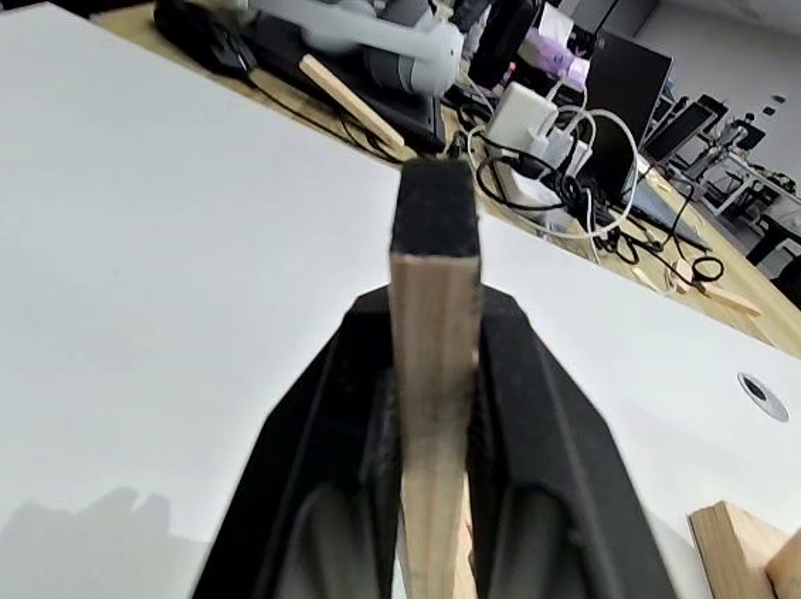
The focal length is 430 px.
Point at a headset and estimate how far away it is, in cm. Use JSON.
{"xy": [413, 50], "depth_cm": 51.2}
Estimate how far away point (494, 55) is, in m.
1.029
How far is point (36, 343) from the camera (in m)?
0.170
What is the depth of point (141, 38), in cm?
39.8
